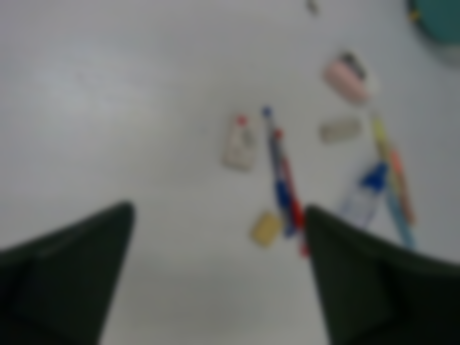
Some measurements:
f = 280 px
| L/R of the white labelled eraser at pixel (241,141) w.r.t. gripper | right |
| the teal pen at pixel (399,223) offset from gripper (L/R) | 236mm right |
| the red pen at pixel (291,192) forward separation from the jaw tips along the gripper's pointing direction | 109mm |
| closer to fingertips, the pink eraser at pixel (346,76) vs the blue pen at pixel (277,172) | the blue pen |
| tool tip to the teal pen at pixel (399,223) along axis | 107mm |
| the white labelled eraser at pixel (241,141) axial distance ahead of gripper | 134mm |
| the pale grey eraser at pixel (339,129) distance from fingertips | 248mm |
